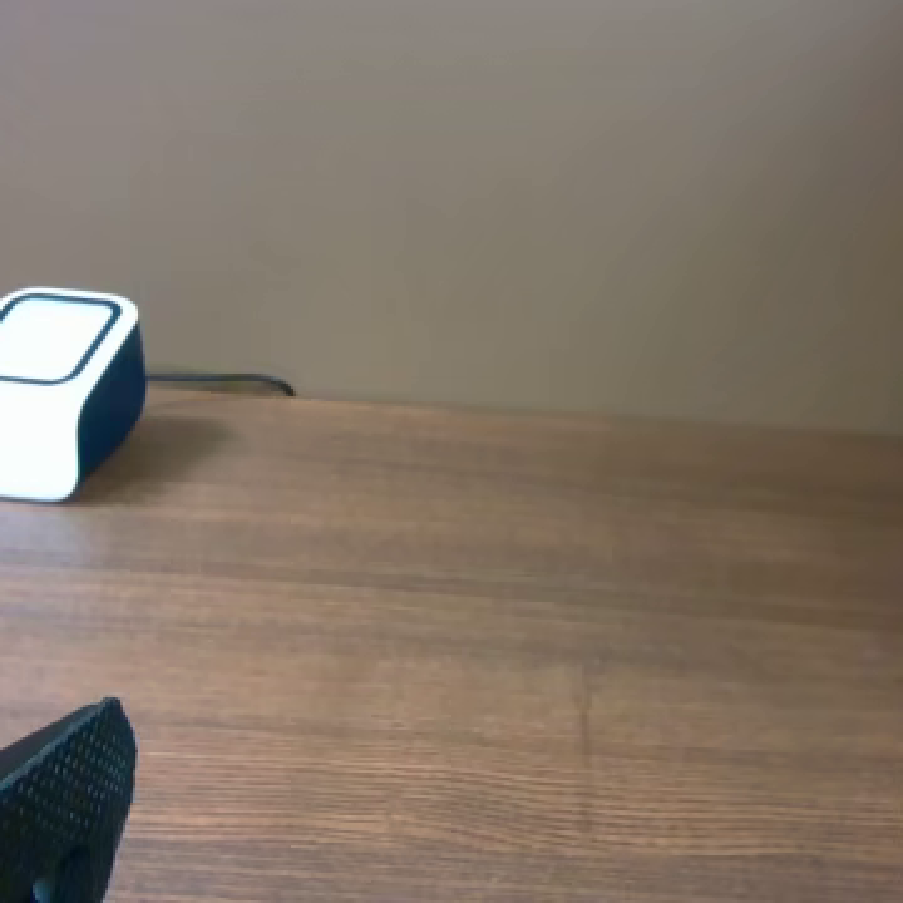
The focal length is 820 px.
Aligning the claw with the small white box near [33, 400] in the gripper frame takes 271 mm left and 88 mm down.
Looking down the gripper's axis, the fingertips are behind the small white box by 340 mm.
